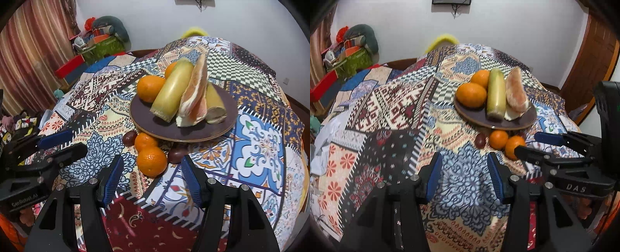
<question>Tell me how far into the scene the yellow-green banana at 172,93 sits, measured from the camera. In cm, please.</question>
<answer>16.6</answer>
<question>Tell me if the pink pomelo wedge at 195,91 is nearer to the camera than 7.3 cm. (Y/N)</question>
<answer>N</answer>
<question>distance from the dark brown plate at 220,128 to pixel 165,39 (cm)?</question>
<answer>146.2</answer>
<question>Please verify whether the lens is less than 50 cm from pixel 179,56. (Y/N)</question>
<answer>Y</answer>
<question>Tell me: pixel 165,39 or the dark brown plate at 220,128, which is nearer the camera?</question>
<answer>dark brown plate at 220,128</answer>
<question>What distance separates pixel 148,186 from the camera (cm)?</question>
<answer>13.5</answer>
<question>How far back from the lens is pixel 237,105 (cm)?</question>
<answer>17.9</answer>
